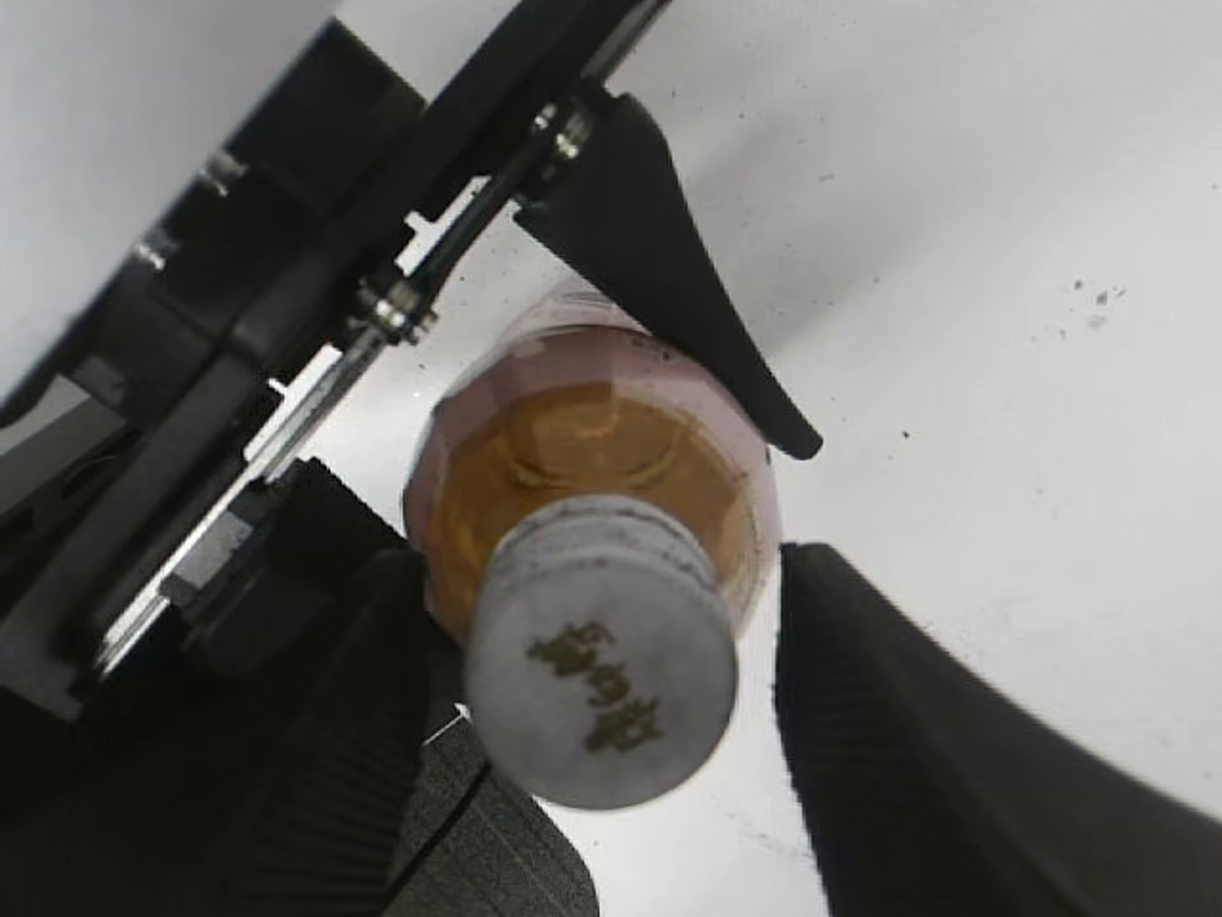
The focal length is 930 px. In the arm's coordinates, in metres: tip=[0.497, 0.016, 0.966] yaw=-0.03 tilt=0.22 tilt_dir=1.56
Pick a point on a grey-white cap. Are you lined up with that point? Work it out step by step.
Grey-white cap: at (602, 677)
Going straight down, the gripper lands at: (606, 619)
Offset right in the image ~ 0.000 m
Offset up in the image ~ 0.003 m
Image right, in the arm's axes = (cos(yaw), sin(yaw)) = (cos(-0.03), sin(-0.03)) = (1.000, -0.030)
Image up, in the arm's axes = (-sin(yaw), cos(yaw)) = (0.030, 1.000)
Move = offset right * image right + offset up * image up = 0.000 * (1.000, -0.030) + 0.003 * (0.030, 1.000) = (0.000, 0.003) m
Goal = tip + move = (0.497, 0.016) + (0.000, 0.003) = (0.497, 0.019) m
Length of the move = sqrt(0.000**2 + 0.003**2) = 0.003 m
Lined up (within 0.02 m)? 0.003 < 0.02, so yes
